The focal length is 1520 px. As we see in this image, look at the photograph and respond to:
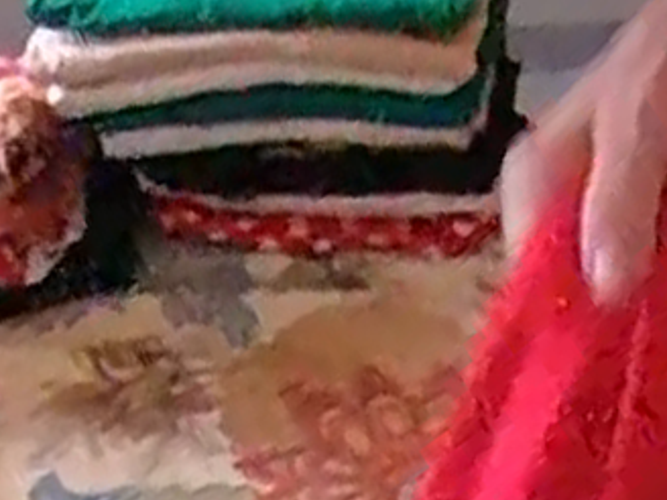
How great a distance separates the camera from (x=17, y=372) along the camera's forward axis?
878mm

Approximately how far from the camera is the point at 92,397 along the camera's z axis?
0.88 metres

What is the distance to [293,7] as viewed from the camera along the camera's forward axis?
0.87 meters

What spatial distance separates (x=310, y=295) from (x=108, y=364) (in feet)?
0.42

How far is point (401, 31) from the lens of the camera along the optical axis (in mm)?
871

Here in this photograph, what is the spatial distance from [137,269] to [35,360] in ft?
0.28

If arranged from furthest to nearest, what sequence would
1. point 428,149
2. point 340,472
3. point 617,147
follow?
point 428,149 > point 340,472 > point 617,147

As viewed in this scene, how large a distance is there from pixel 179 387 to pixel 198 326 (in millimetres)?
45

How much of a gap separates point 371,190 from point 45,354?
0.22 meters

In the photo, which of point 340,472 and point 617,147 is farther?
point 340,472

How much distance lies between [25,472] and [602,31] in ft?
3.87

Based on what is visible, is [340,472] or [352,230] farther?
[352,230]

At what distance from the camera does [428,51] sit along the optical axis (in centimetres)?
86.6

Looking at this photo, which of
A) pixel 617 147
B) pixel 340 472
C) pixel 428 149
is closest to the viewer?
pixel 617 147

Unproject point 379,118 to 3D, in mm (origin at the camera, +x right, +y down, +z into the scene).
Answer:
(27, -76, 898)

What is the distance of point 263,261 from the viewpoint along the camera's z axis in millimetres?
937

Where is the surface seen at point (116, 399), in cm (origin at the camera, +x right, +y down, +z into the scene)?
(-12.5, 8.6, 87.3)

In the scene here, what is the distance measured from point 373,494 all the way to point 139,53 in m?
0.28

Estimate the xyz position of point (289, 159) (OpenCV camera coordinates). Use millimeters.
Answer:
(-26, -54, 928)

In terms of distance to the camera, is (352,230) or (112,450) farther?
(352,230)

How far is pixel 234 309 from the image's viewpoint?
914 millimetres

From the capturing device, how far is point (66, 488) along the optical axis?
32.84 inches

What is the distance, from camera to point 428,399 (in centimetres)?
85.9
